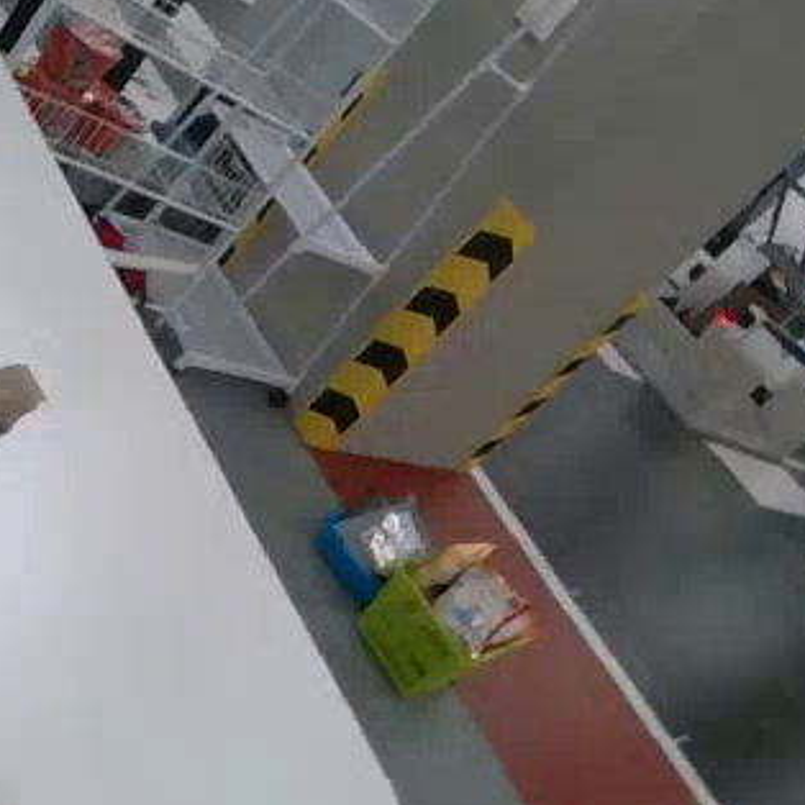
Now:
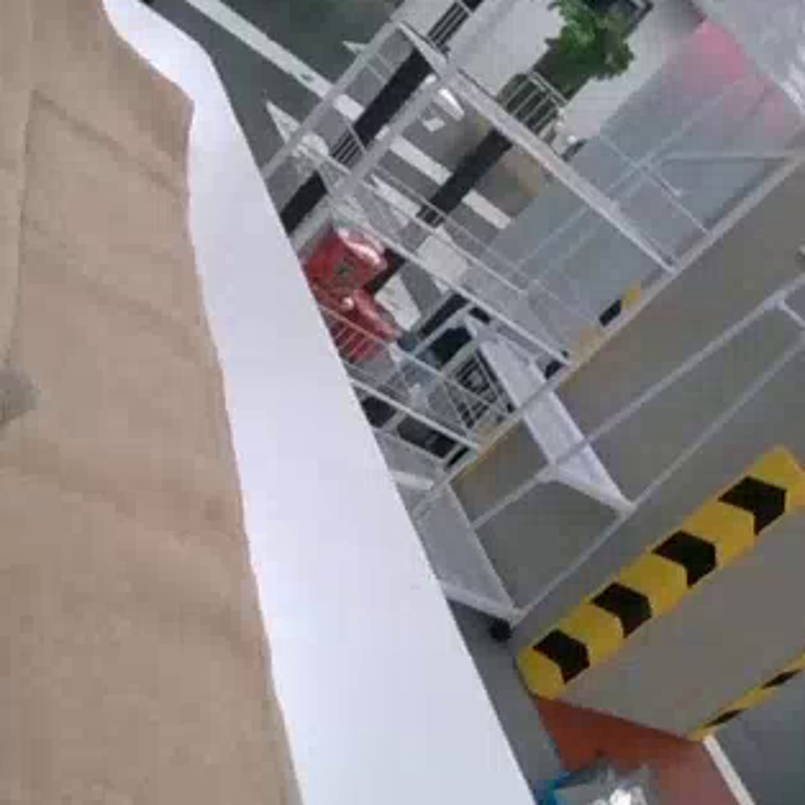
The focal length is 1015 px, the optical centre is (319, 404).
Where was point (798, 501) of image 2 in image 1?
[522, 247]
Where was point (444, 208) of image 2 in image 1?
out of view
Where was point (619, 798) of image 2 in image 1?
[390, 523]
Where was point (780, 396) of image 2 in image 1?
[502, 153]
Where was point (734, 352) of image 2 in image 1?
[460, 116]
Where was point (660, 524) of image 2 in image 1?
[408, 282]
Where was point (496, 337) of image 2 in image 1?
[244, 120]
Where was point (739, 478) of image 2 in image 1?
[473, 232]
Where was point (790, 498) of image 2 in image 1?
[516, 246]
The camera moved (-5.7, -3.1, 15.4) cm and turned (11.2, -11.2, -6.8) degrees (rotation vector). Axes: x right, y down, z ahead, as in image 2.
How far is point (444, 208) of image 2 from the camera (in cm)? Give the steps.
Match in image 1: out of view, so can't triangulate
Estimated depth ≈ 252.0 cm
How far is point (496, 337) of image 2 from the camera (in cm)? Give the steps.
Match in image 1: (244, 120)
Lens distortion: small
With the camera's turn undone = (244, 120) rotated by (-11.2, 11.2, 6.8) degrees = (464, 329)
Shift in x = 464 − 496 = -32 px
Pixels from centre = 464 − 319 = 145 px
Depth = (focal length × move right − pixels from centre × move ahead) ÷ shift = (1015 × (-5.7) − 145 × 15.4) ÷ (-32) = (-5785.5 − 2233) ÷ (-32) = -8018.5 ÷ (-32) = 250.6 cm
